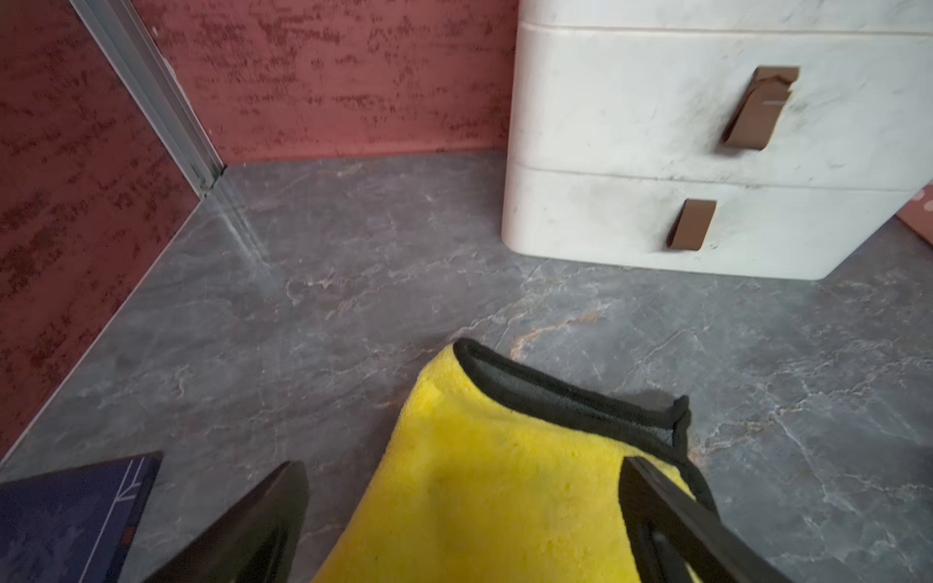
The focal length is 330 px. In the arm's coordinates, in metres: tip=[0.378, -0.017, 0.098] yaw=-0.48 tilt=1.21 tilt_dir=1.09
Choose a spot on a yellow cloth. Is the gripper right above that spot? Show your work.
Yellow cloth: at (479, 479)
Spot straight below the gripper: (465, 519)
Offset right in the picture ≈ 0.008 m
Offset up in the picture ≈ 0.015 m
Picture right, in the arm's axes = (cos(yaw), sin(yaw)) = (cos(-0.48), sin(-0.48)) = (0.887, -0.462)
Picture up, in the arm's axes = (-sin(yaw), cos(yaw)) = (0.462, 0.887)
Move = offset right × picture right + offset up × picture up = 0.008 × (0.887, -0.462) + 0.015 × (0.462, 0.887) = (0.014, 0.010) m
Goal = tip + move = (0.378, -0.017) + (0.014, 0.010) = (0.392, -0.007) m
Length of the move = √(0.014² + 0.010²) = 0.017 m
Lined up (within 0.02 m)? 0.017 < 0.02, so yes
